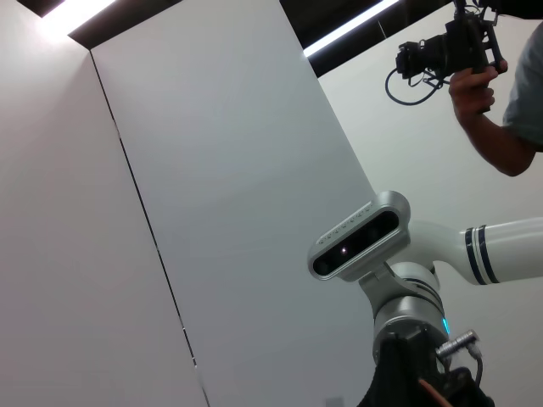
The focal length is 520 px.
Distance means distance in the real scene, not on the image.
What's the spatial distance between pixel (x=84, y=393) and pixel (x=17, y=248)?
approximately 0.196 metres
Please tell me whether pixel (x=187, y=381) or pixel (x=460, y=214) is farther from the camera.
pixel (x=460, y=214)
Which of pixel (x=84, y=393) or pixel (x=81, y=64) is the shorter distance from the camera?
pixel (x=84, y=393)
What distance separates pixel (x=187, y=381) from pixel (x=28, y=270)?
approximately 0.335 metres
